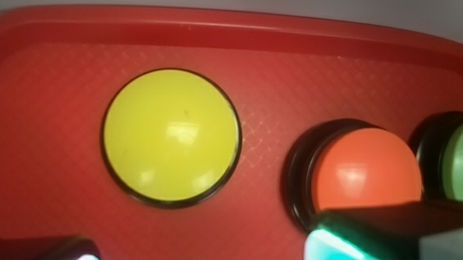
the yellow button at (x=171, y=135) aperture needed: 2.9 inches
greater camera distance (the green button at (x=462, y=161), the yellow button at (x=171, y=135)): the green button
camera depth of the orange button at (x=368, y=171): 6.1 inches
